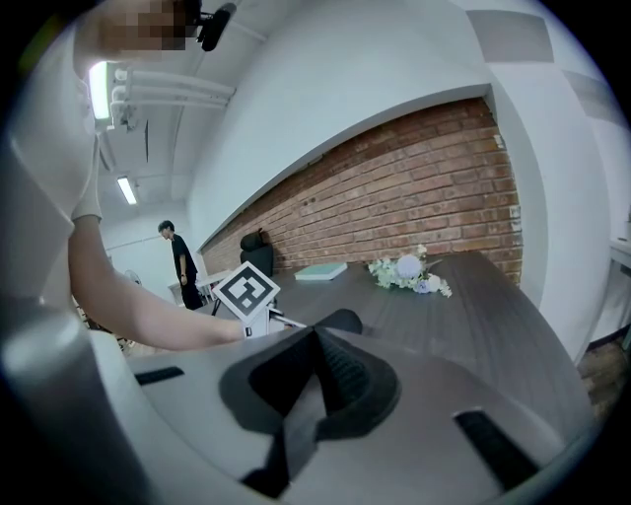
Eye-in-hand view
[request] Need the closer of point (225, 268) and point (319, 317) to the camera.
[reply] point (319, 317)
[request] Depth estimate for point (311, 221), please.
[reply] 995 millimeters
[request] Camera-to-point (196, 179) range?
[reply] 2259 millimeters
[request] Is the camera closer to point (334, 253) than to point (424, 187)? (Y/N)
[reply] N
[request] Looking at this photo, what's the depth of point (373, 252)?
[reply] 782 millimeters
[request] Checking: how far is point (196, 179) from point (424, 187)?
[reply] 3516 millimeters
